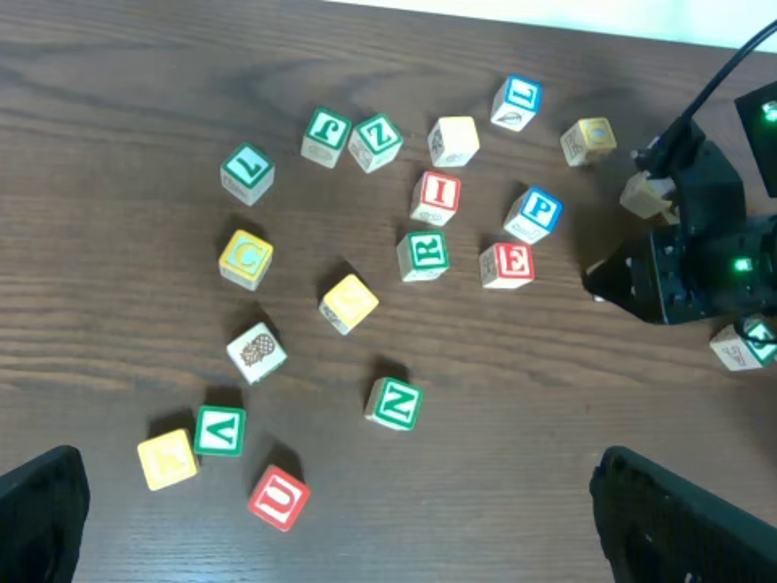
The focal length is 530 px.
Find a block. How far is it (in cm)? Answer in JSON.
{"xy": [164, 452], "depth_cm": 33.3}
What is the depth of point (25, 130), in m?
0.405
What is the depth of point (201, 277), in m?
0.397
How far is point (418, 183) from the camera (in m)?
0.433
